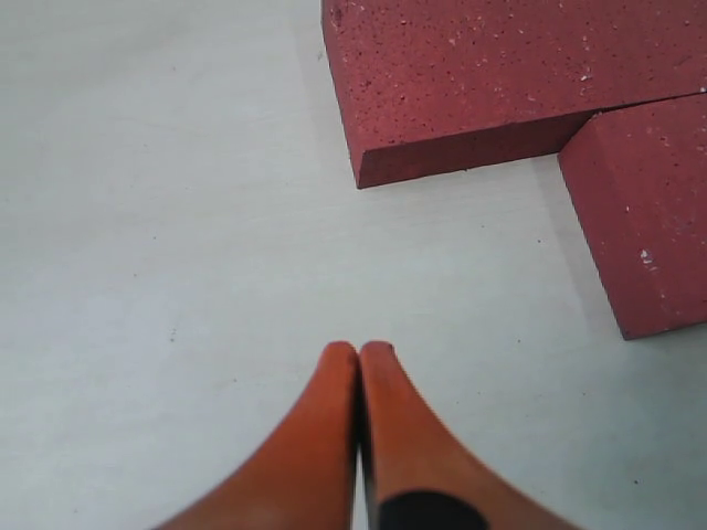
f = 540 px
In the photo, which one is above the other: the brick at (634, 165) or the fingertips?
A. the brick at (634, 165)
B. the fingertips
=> A
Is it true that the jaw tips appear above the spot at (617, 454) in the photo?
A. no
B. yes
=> B
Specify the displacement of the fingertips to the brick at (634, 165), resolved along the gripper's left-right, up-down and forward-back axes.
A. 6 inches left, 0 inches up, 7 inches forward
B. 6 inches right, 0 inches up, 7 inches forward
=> B
